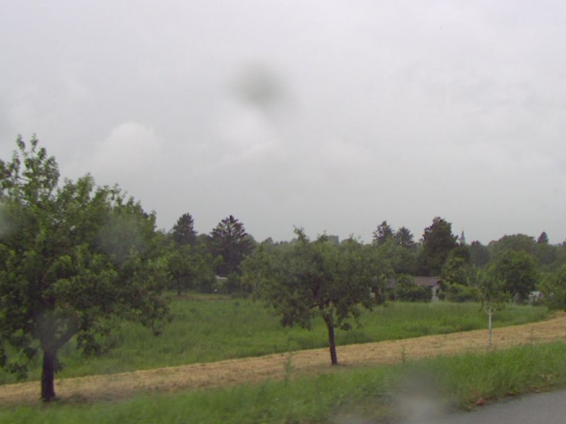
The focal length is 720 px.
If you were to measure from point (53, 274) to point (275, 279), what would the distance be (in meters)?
11.4

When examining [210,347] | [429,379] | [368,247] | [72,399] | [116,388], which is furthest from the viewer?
[210,347]

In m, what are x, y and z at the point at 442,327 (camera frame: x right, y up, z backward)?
(11.05, -7.83, -51.00)

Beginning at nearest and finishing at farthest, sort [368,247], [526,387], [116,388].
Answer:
[526,387]
[116,388]
[368,247]

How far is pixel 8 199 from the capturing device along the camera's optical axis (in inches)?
597

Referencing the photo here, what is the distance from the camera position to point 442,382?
7.36 metres

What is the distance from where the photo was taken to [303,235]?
24.2 metres

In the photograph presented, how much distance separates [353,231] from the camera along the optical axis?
25.2 meters

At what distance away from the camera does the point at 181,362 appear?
111 feet

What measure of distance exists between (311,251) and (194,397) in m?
7.52

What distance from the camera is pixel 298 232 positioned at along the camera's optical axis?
24.1 meters

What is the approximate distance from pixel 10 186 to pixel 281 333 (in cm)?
2931

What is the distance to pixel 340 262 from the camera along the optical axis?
81.4 ft

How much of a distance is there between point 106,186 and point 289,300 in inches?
335

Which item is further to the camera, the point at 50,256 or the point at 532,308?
the point at 532,308

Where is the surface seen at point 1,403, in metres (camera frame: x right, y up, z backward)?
(-7.31, -4.76, -17.76)

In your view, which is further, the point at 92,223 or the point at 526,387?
the point at 92,223

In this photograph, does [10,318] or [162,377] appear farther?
[162,377]

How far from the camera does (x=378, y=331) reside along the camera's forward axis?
46.7m

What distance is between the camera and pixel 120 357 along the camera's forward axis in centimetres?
3242

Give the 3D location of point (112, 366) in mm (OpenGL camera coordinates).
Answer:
(-7734, -6699, -31498)

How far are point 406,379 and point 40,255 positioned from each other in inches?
460

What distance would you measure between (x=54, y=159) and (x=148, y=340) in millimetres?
23713
